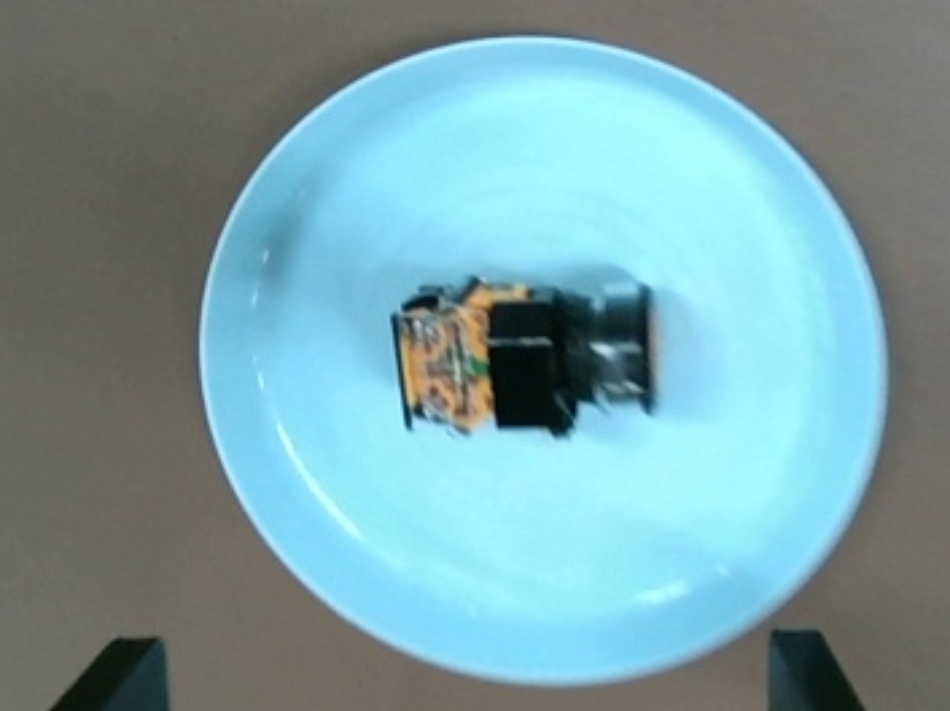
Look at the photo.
gripper tip distance to the light blue plate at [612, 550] (millimetres):
149
